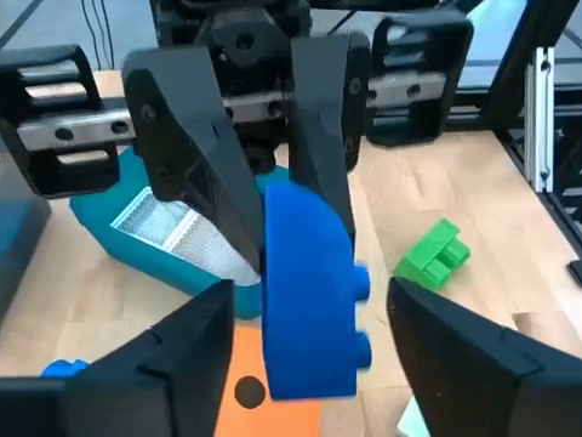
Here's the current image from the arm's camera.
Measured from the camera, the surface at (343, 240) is 88 mm away.
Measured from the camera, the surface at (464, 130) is 506 mm away.
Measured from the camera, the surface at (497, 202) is 426 mm away.
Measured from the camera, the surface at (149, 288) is 342 mm away.
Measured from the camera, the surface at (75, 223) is 387 mm away.
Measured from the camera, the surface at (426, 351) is 85 mm away.
